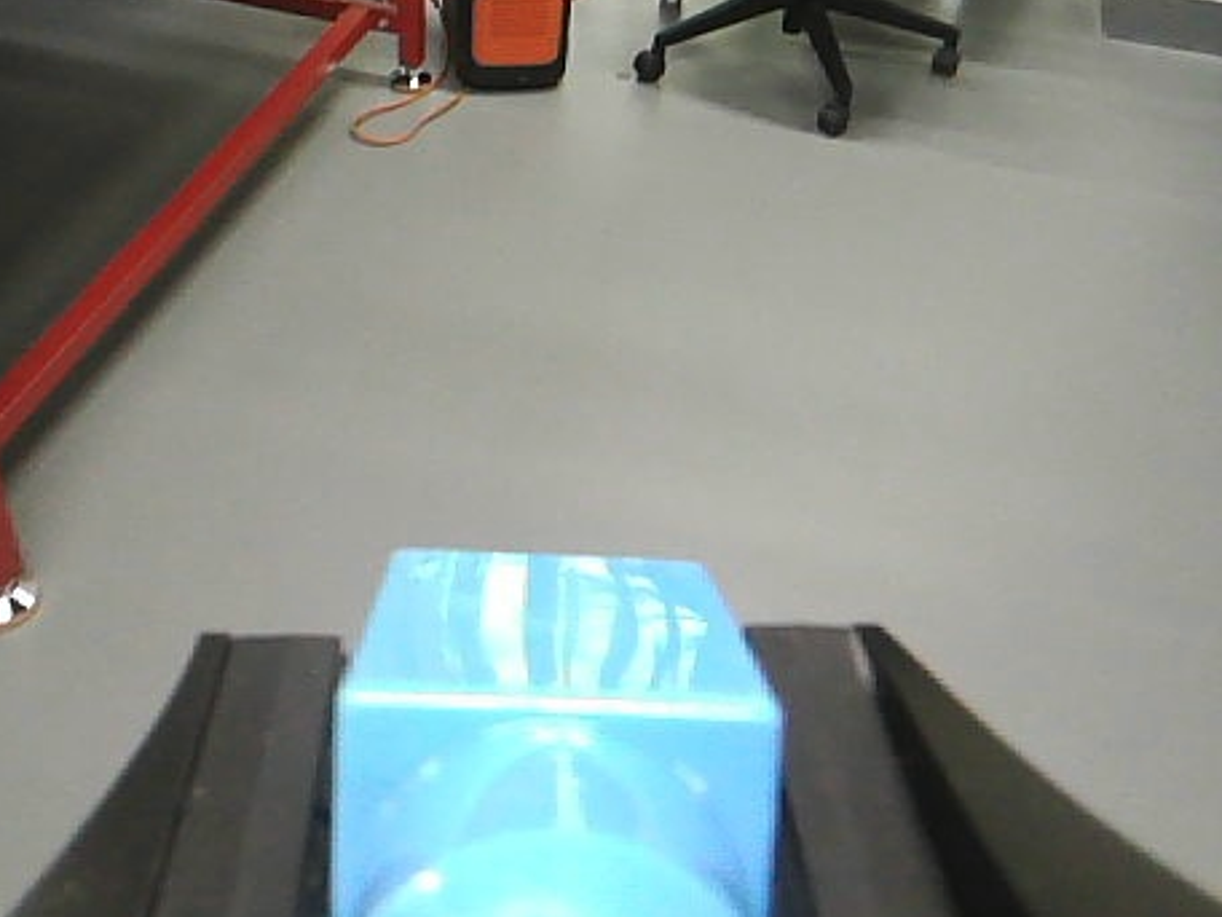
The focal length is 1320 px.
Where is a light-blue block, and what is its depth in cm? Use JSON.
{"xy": [556, 741], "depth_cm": 8.9}
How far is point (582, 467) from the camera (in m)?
1.734
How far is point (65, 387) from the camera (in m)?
1.790
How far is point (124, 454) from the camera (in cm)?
170.4
